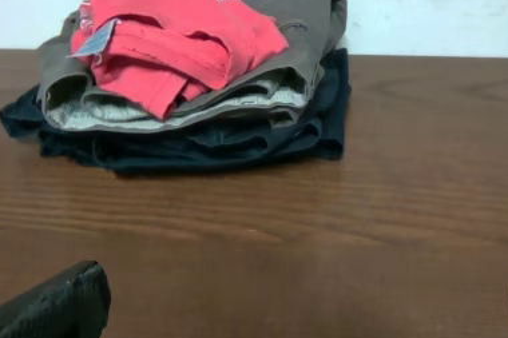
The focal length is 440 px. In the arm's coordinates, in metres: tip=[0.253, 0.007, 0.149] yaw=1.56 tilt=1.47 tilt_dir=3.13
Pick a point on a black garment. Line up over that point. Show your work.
Black garment: pixel (231, 143)
Spot straight below the gripper: below the image
Gap right in the image: about -0.062 m
Gap up in the image: about 0.229 m
Image right, in the arm's axes = (cos(yaw), sin(yaw)) = (cos(1.56), sin(1.56)) = (0.011, 1.000)
Image up, in the arm's axes = (-sin(yaw), cos(yaw)) = (-1.000, 0.011)
Move = gap right * image right + gap up * image up = -0.062 * (0.011, 1.000) + 0.229 * (-1.000, 0.011) = (-0.230, -0.059) m
Target = tip + move = (0.253, 0.007) + (-0.230, -0.059) = (0.023, -0.052) m
Length of the move = sqrt((-0.230)^2 + (-0.059)^2) = 0.237 m
Lined up before the move (within 0.02 m)? 0.237 >= 0.02, so no
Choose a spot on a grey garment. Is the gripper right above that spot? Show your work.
Grey garment: pixel (270, 94)
Spot straight below the gripper: below the image
Gap right in the image: about -0.031 m
Gap up in the image: about 0.242 m
Image right, in the arm's axes = (cos(yaw), sin(yaw)) = (cos(1.56), sin(1.56)) = (0.011, 1.000)
Image up, in the arm's axes = (-sin(yaw), cos(yaw)) = (-1.000, 0.011)
Move = gap right * image right + gap up * image up = -0.031 * (0.011, 1.000) + 0.242 * (-1.000, 0.011) = (-0.242, -0.028) m
Target = tip + move = (0.253, 0.007) + (-0.242, -0.028) = (0.011, -0.021) m
Length of the move = sqrt((-0.242)^2 + (-0.028)^2) = 0.244 m
Lined up (within 0.02 m)? 0.244 >= 0.02, so no
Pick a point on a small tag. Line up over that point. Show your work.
Small tag: pixel (94, 46)
Spot straight below the gripper: below the image
Gap right in the image: about -0.158 m
Gap up in the image: about 0.234 m
Image right, in the arm's axes = (cos(yaw), sin(yaw)) = (cos(1.56), sin(1.56)) = (0.011, 1.000)
Image up, in the arm's axes = (-sin(yaw), cos(yaw)) = (-1.000, 0.011)
Move = gap right * image right + gap up * image up = -0.158 * (0.011, 1.000) + 0.234 * (-1.000, 0.011) = (-0.236, -0.155) m
Target = tip + move = (0.253, 0.007) + (-0.236, -0.155) = (0.017, -0.148) m
Length of the move = sqrt((-0.236)^2 + (-0.155)^2) = 0.282 m
Lined up before the move (within 0.02 m)? 0.282 >= 0.02, so no
